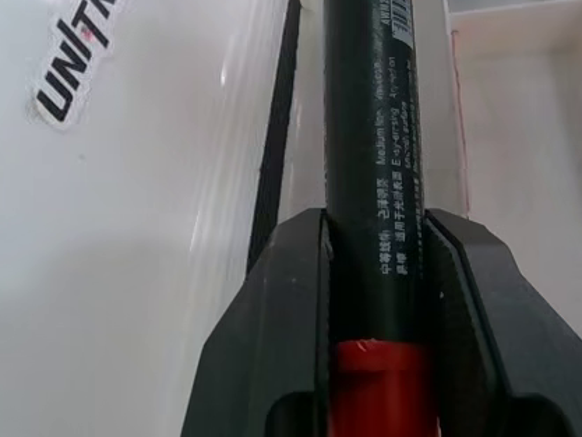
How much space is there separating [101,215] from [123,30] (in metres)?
0.044

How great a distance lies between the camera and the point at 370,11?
10.1 cm

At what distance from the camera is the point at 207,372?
0.064m

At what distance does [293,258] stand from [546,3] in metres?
0.109

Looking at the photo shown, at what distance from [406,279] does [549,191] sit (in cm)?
5.6

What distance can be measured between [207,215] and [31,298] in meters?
0.046

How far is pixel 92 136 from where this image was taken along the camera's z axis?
0.362 feet

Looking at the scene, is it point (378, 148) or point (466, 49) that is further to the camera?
point (466, 49)

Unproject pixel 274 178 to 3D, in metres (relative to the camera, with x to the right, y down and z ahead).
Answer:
(-0.004, -0.011, 0.146)

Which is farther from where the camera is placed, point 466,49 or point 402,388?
point 466,49

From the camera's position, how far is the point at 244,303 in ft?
0.233

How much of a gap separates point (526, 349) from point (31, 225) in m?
0.079

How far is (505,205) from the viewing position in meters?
0.119

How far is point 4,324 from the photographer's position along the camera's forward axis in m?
0.088

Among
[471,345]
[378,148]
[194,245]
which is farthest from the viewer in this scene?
[194,245]

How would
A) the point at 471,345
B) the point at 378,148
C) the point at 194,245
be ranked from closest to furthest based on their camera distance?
the point at 471,345 < the point at 378,148 < the point at 194,245

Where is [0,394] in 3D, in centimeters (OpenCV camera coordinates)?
(-4.3, 2.6, 8.6)

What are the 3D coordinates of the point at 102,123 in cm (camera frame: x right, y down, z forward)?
(-3.8, -1.9, 11.3)

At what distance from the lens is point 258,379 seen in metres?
0.062

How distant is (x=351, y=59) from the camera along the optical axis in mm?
101

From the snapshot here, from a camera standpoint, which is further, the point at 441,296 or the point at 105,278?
the point at 105,278

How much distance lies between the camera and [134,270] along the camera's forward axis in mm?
111

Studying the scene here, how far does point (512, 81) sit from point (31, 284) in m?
0.120
